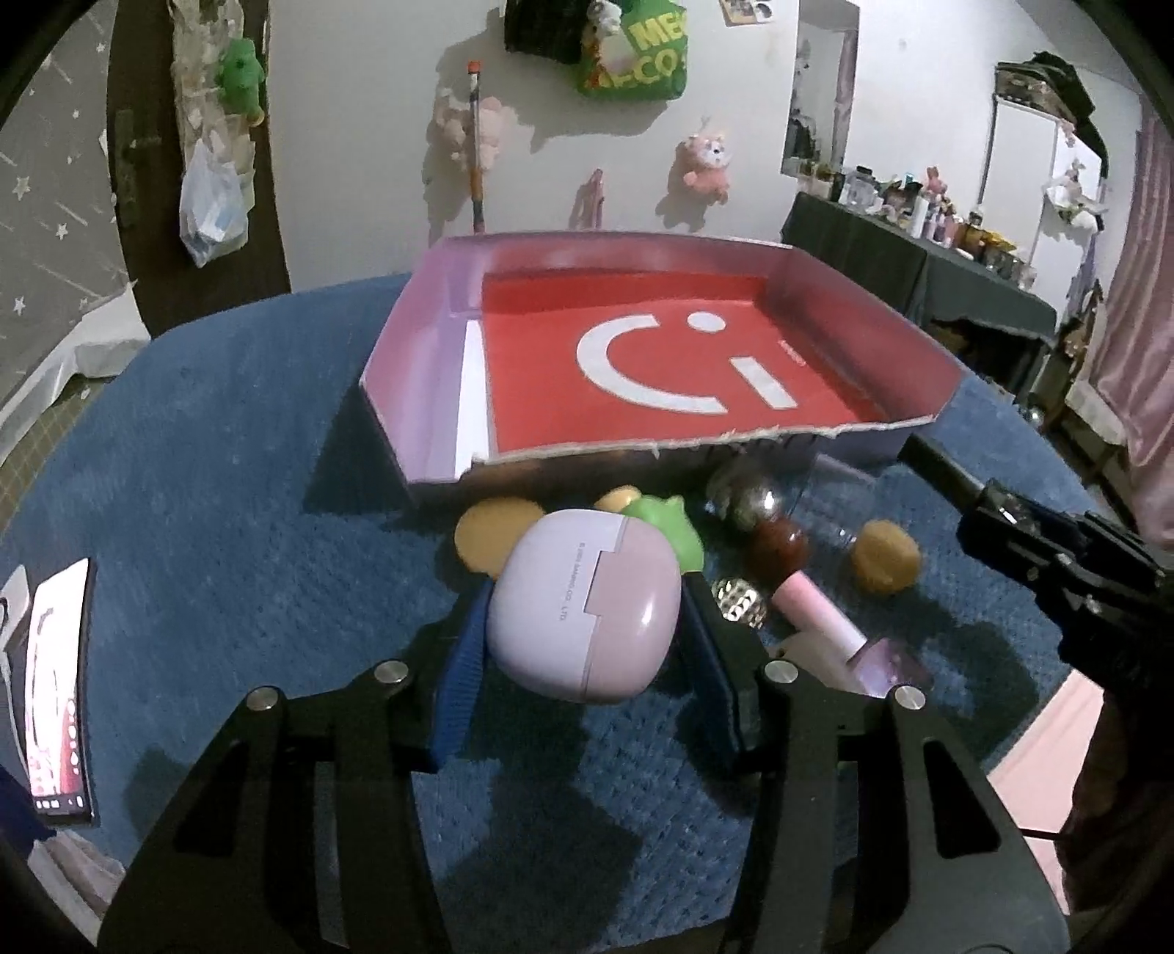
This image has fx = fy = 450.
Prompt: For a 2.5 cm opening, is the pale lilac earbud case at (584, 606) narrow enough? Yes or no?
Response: no

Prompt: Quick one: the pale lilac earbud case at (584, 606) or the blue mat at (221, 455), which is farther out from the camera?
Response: Farther: the blue mat

